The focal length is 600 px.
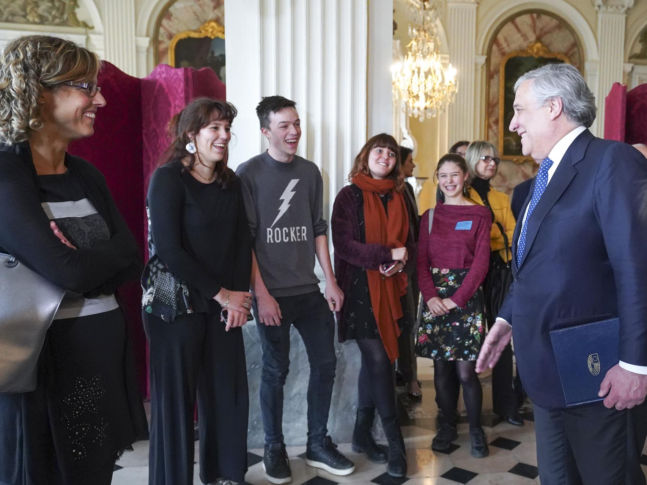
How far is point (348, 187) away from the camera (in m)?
2.98

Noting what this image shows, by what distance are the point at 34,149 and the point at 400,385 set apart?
3.18 metres

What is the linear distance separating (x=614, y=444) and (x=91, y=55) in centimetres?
180

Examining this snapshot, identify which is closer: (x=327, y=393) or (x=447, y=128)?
(x=327, y=393)

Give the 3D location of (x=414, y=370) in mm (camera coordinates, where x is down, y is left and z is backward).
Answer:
(863, -615, -4023)

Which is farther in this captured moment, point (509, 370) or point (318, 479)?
point (509, 370)

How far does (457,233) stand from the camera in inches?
122

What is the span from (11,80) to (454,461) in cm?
255

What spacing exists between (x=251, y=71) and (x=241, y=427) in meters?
1.77

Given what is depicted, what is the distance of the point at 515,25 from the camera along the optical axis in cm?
973

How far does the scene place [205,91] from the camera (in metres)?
3.51

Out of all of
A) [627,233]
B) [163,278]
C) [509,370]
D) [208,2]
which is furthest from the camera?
[208,2]

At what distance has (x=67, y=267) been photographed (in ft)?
5.02

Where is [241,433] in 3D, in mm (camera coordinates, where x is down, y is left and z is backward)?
(798, 341, -2506)

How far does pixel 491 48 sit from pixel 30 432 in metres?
9.60

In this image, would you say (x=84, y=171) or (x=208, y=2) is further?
(x=208, y=2)

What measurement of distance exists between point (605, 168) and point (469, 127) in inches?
331

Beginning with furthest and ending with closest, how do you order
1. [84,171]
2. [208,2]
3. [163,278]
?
[208,2] > [163,278] > [84,171]

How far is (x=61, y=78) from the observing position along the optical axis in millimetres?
1602

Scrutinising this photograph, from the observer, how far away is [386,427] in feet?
9.36

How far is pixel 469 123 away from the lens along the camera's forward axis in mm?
9608

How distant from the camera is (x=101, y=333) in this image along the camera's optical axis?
1684mm

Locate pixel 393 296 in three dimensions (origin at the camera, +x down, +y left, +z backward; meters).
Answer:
(0.27, -0.35, -2.97)
